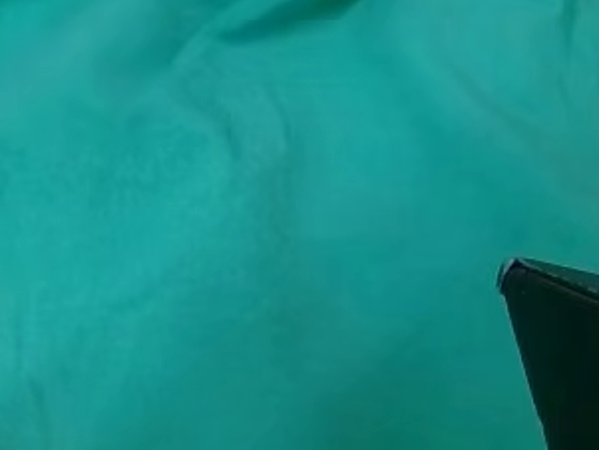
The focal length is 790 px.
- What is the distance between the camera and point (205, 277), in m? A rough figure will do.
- 0.17 meters.
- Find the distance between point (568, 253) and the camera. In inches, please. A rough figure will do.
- 7 inches.
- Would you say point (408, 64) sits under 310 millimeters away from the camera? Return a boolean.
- True
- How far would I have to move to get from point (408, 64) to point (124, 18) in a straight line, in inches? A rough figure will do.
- 3 inches.
